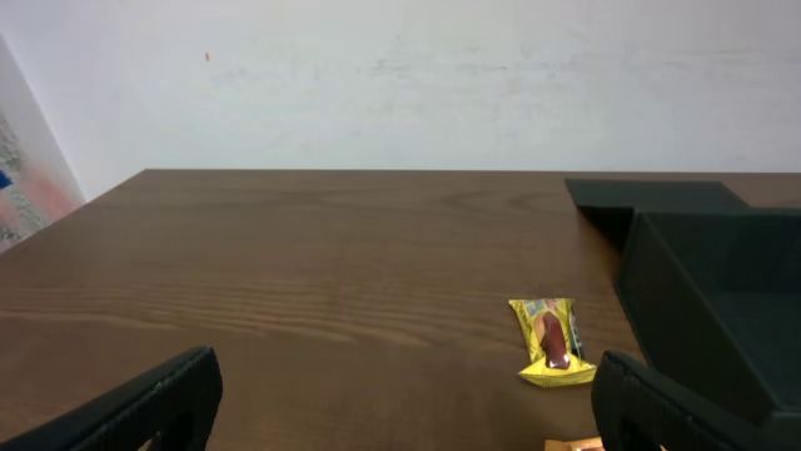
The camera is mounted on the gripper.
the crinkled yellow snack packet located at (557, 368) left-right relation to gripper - right
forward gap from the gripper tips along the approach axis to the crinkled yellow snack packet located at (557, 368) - 132 millimeters
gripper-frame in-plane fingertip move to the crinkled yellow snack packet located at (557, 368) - 103 millimeters right / 134 millimeters down
